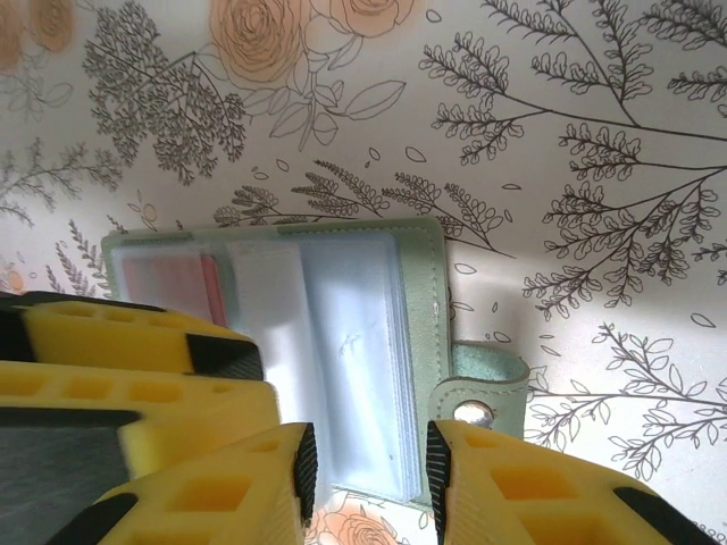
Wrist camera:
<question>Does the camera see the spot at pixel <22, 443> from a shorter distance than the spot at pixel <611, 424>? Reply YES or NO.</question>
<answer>YES.</answer>
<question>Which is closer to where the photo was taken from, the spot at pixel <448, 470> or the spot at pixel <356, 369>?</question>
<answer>Should be the spot at pixel <448, 470>.</answer>
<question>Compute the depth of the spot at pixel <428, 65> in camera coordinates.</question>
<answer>12.3 centimeters or so.</answer>
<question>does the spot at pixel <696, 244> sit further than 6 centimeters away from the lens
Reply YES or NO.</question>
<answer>YES.</answer>
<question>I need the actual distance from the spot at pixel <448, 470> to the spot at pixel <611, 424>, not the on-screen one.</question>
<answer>Around 7.7 centimeters, point to point.</answer>
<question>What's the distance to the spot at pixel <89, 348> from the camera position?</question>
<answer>That's 11.8 centimeters.</answer>
